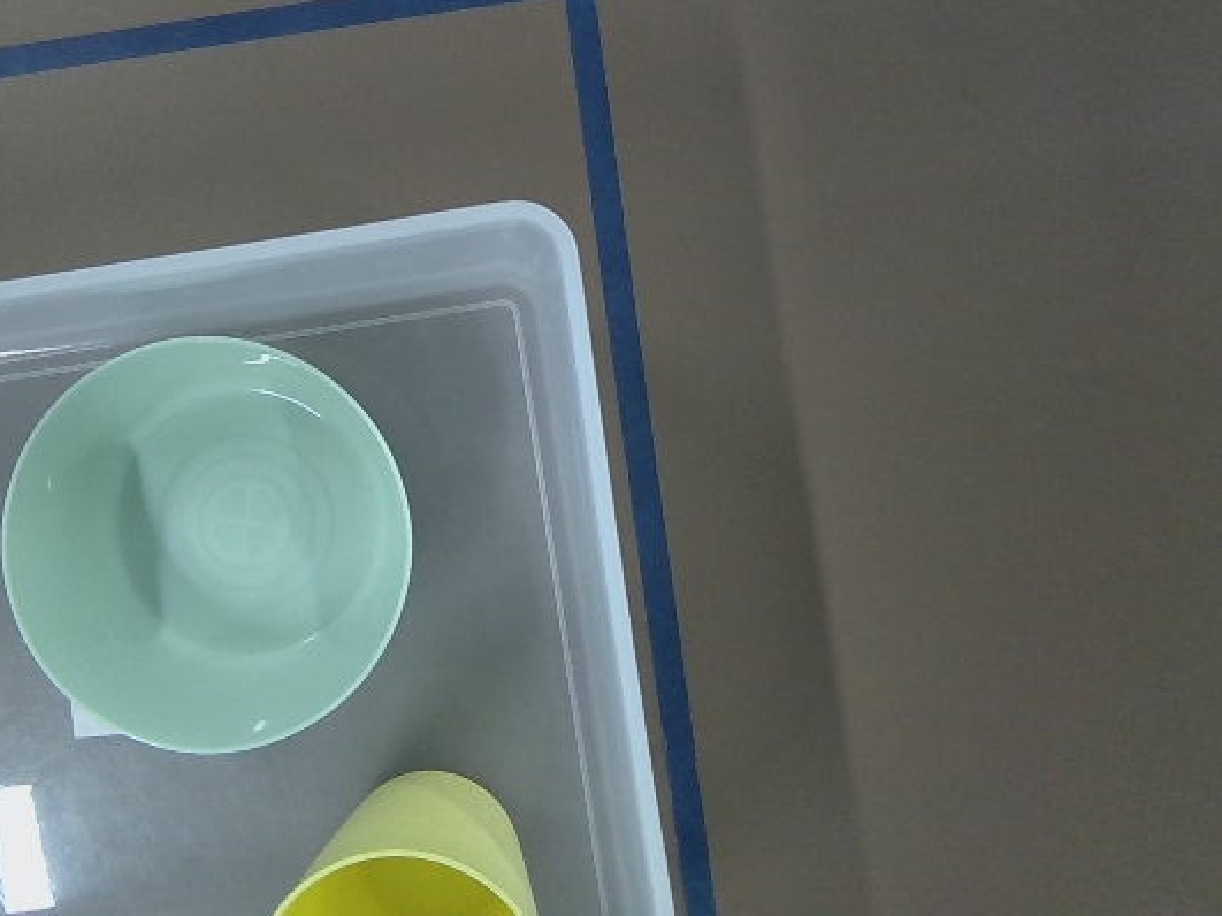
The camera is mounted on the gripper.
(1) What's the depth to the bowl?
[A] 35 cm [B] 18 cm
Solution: A
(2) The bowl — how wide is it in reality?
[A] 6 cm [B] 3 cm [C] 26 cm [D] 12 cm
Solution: D
